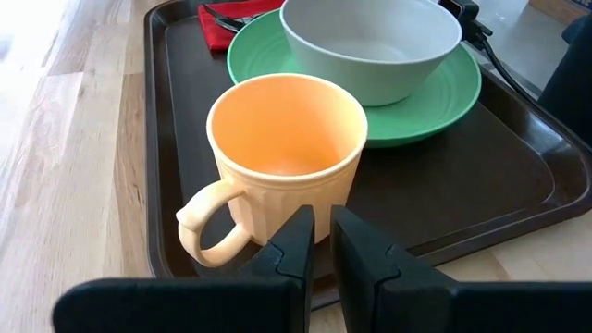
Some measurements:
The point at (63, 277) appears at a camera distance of 0.198m.
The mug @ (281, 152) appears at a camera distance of 0.227m.
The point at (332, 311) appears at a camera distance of 0.189m.
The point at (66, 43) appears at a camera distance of 0.390m.
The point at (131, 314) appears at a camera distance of 0.035m.
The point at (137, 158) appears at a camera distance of 0.266m.
